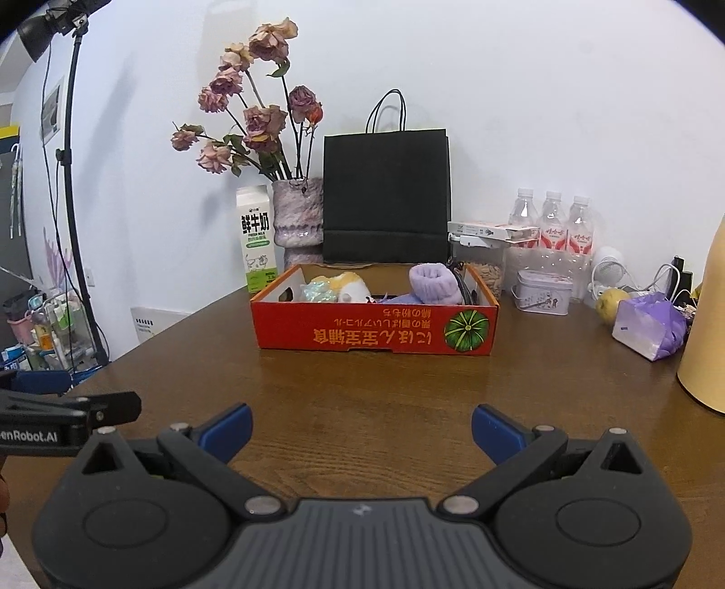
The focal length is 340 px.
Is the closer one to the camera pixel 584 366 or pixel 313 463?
pixel 313 463

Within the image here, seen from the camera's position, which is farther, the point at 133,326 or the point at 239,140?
the point at 133,326

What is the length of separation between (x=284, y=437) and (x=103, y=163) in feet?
4.609

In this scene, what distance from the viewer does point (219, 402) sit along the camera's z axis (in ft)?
1.132

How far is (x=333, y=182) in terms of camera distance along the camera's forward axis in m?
0.623

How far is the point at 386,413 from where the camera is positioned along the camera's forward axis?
1.068 feet

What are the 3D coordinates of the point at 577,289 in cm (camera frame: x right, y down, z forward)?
(44.8, -7.8, 60.2)

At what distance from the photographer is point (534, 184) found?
59.0 centimetres

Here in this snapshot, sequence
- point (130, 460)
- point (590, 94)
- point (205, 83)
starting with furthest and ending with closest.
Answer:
1. point (205, 83)
2. point (590, 94)
3. point (130, 460)

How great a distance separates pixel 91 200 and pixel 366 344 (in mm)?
1465

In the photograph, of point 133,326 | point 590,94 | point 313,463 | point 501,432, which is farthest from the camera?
point 133,326

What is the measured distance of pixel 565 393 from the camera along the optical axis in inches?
13.17

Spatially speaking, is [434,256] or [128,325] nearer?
[434,256]

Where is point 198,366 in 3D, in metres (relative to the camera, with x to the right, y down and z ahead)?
(-0.225, 0.054, 0.420)

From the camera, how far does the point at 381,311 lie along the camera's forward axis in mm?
414

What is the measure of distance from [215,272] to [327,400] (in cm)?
76.4

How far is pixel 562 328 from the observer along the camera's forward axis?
1.619 ft

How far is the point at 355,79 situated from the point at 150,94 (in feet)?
2.503

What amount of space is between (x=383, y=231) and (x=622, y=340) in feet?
1.556

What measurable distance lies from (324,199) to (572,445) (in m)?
0.649

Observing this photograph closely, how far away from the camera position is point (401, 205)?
596mm

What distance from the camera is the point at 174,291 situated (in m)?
1.040

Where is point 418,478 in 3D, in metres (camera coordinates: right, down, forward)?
(0.044, 0.120, 0.247)
